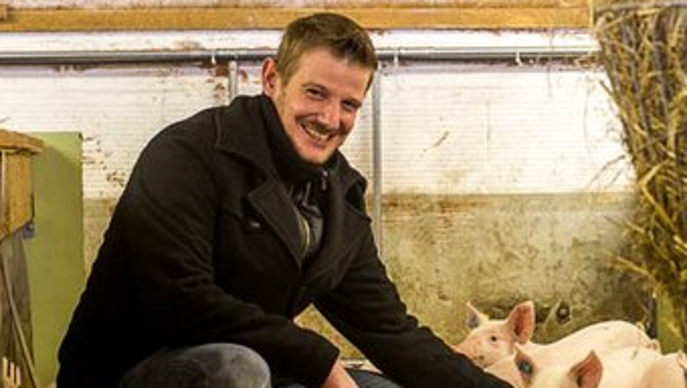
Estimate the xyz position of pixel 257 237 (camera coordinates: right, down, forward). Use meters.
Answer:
(-0.19, 0.09, 3.44)

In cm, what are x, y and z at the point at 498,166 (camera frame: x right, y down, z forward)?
(62, -11, 627)

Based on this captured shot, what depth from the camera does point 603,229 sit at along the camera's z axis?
6.30 meters

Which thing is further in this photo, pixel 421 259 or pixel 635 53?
pixel 421 259

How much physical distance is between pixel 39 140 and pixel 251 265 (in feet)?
7.04

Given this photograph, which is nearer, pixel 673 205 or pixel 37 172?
pixel 673 205

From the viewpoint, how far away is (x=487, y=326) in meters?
5.67

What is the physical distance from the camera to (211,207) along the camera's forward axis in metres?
3.39

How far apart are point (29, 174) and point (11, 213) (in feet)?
3.44

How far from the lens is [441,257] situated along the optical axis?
6.25 meters

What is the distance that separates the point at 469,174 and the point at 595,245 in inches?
23.1

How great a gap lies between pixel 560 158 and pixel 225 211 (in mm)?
3097

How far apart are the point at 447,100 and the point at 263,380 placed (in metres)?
3.17

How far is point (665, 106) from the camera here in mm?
3549

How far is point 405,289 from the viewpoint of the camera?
6.24m

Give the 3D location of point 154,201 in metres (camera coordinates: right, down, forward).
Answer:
(-0.39, 0.01, 3.33)

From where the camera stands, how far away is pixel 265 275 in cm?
347

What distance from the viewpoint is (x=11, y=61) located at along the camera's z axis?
6155 millimetres

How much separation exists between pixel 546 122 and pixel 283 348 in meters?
3.23

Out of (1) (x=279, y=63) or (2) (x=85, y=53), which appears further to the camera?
(2) (x=85, y=53)

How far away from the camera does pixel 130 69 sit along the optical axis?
6.18 meters
